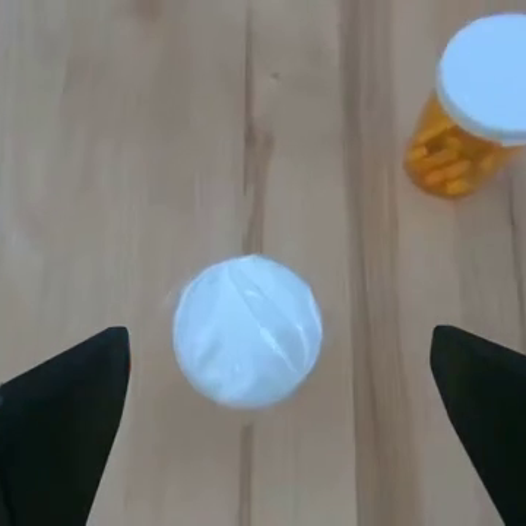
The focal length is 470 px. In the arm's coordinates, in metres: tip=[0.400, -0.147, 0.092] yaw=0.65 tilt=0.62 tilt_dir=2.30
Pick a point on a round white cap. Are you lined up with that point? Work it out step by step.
Round white cap: pixel (247, 314)
Spot straight below the gripper: (281, 360)
Offset right in the image: about -0.010 m
Offset up in the image: about 0.014 m
Image right, in the arm's axes = (cos(yaw), sin(yaw)) = (cos(0.65), sin(0.65)) = (0.796, 0.605)
Image up, in the arm's axes = (-sin(yaw), cos(yaw)) = (-0.605, 0.796)
Move = offset right * image right + offset up * image up = -0.010 * (0.796, 0.605) + 0.014 * (-0.605, 0.796) = (-0.016, 0.005) m
New position = tip + move = (0.400, -0.147) + (-0.016, 0.005) = (0.384, -0.142) m
Length of the move = sqrt((-0.016)^2 + 0.005^2) = 0.017 m
Lined up (within 0.02 m)? 0.017 < 0.02, so yes
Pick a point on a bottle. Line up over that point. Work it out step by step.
Bottle: pixel (504, 97)
Spot straight below the gripper: (281, 360)
Offset right in the image: about 0.074 m
Offset up in the image: about 0.082 m
Image right, in the arm's axes = (cos(yaw), sin(yaw)) = (cos(0.65), sin(0.65)) = (0.796, 0.605)
Image up, in the arm's axes = (-sin(yaw), cos(yaw)) = (-0.605, 0.796)
Move = offset right * image right + offset up * image up = 0.074 * (0.796, 0.605) + 0.082 * (-0.605, 0.796) = (0.009, 0.110) m
New position = tip + move = (0.400, -0.147) + (0.009, 0.110) = (0.409, -0.037) m
Length of the move = sqrt(0.009^2 + 0.110^2) = 0.110 m
Lined up already (within 0.02 m)? 0.110 >= 0.02, so no
